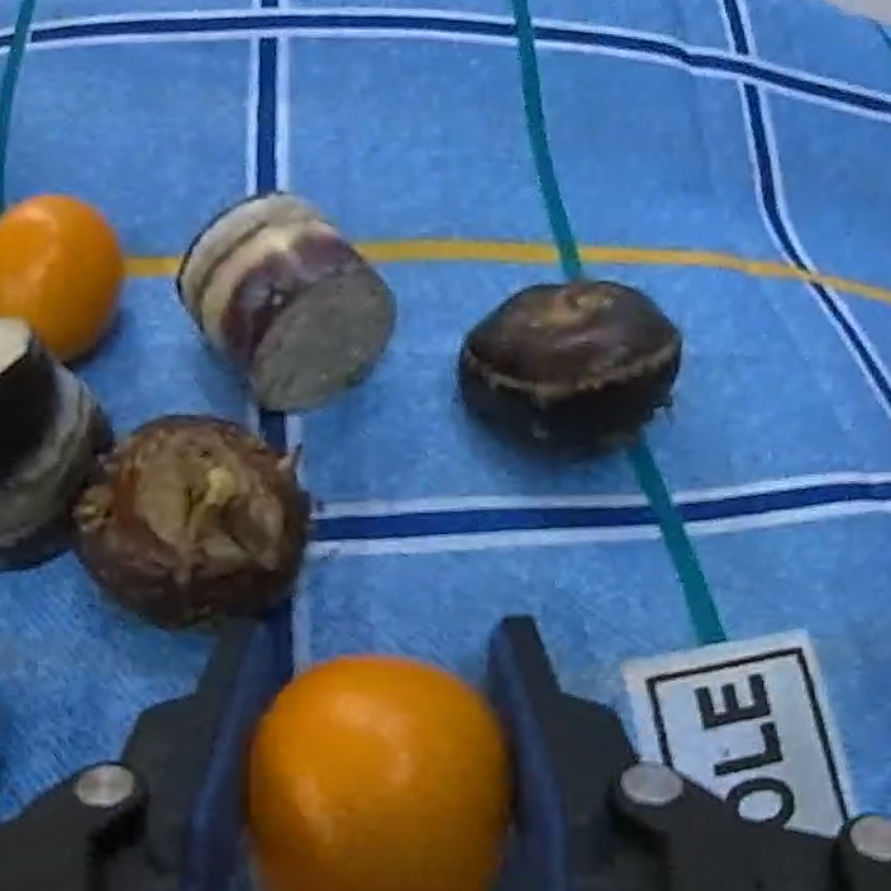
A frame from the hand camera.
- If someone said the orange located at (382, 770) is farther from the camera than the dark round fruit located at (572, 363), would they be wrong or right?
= wrong
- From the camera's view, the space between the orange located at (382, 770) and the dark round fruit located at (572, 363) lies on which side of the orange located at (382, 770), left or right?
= right
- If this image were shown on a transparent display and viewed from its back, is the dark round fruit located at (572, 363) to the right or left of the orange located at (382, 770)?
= left
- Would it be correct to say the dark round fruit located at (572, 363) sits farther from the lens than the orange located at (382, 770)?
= yes
